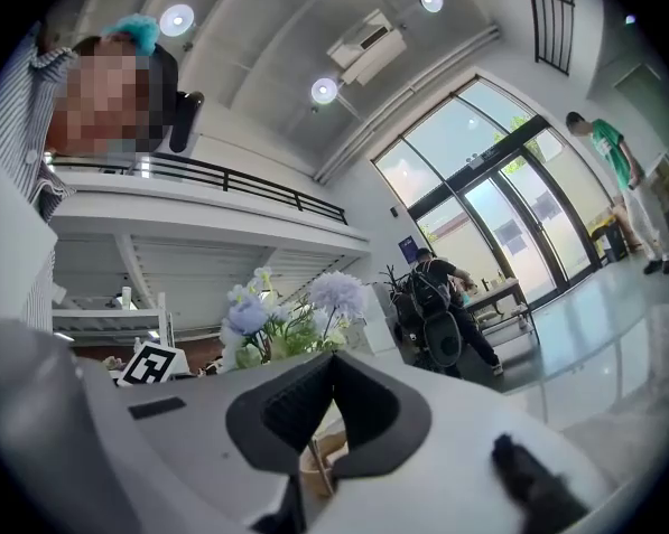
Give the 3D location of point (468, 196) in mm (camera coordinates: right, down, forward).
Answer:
(2467, -1296, 2509)

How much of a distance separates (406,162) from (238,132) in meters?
3.929

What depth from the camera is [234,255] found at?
250.0 cm

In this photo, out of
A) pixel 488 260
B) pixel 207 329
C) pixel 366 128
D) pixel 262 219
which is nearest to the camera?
pixel 262 219

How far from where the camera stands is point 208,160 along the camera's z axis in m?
2.402

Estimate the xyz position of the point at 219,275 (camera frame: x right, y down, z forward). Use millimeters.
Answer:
(-2150, 166, 2795)

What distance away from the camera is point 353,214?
3.953 m

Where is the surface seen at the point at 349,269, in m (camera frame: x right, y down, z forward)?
(0.344, 0.053, 3.981)

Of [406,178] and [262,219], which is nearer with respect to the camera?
[262,219]

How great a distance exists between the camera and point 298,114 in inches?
133.23

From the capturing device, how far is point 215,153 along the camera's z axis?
2564 mm

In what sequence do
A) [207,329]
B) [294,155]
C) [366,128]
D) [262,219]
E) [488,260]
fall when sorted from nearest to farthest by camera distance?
[262,219], [488,260], [366,128], [294,155], [207,329]

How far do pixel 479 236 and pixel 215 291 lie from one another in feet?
17.362

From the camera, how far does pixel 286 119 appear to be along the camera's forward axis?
11.111 ft

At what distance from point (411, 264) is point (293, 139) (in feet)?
14.368

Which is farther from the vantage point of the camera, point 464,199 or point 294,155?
point 294,155

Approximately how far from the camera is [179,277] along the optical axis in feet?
7.648

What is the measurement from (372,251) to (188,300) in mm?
4256

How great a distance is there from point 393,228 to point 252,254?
2.685 meters

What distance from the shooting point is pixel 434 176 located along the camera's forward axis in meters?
2.920

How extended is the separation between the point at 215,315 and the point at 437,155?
22.917 ft

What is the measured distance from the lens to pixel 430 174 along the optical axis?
2.960 meters
